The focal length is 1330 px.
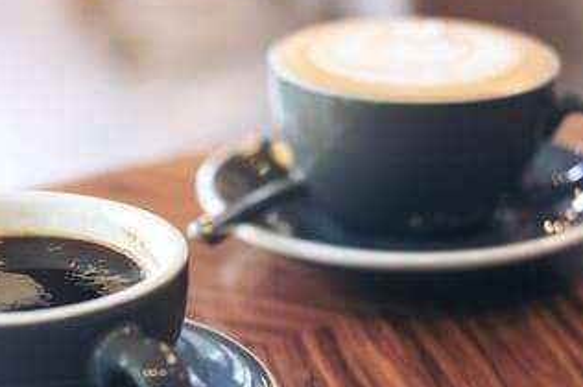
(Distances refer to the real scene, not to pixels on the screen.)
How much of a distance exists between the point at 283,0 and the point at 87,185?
1.92 meters

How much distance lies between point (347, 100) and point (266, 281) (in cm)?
9

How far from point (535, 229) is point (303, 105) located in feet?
0.40

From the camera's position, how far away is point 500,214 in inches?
25.2

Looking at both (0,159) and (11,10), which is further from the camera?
(11,10)

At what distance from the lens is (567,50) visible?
4.74 feet

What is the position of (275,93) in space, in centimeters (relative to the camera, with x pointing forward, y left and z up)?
(62, 1, 5)

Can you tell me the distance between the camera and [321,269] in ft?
1.99

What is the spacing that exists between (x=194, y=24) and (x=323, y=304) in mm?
1940

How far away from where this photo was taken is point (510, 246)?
588mm

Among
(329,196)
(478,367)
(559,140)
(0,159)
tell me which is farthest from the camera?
(0,159)

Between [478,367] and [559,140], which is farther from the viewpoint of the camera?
[559,140]

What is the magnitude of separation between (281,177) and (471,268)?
0.47 feet

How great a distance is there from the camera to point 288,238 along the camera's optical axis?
1.90 ft

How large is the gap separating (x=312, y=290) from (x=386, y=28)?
14 cm

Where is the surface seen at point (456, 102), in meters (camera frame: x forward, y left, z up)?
(0.57, -0.07, 0.04)

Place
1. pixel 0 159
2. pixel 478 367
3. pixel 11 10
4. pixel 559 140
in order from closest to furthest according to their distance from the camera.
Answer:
pixel 478 367, pixel 559 140, pixel 0 159, pixel 11 10

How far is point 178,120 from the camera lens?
6.52 feet

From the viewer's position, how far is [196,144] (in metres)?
1.90

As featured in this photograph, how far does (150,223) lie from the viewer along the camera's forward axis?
42 centimetres

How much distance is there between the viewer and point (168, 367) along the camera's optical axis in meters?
0.35

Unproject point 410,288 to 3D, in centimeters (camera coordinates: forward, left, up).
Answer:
(59, -5, -4)

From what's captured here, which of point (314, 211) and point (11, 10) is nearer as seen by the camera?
point (314, 211)
